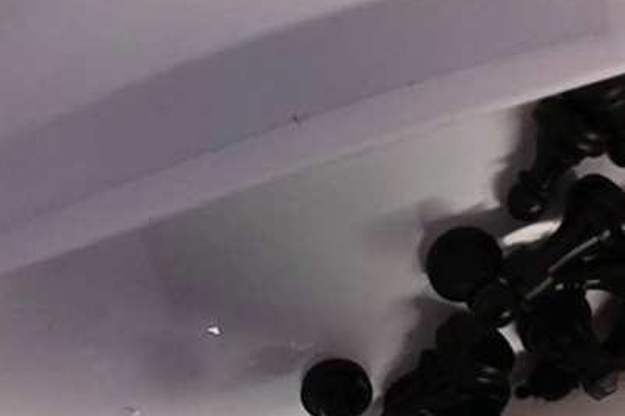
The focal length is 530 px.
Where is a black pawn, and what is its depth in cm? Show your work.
Pixel: (335, 393)
Edges: (304, 406), (360, 415)
Apparent span = sqrt((360 - 304)^2 + (415 - 406)^2) = 57 px
Actual span ≈ 1.2 cm
Distance = focal length * actual span / apparent span = 530 * 1.2 / 57 = 11.2 cm
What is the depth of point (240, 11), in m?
0.089
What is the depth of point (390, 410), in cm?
11.2
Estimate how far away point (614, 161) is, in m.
0.101
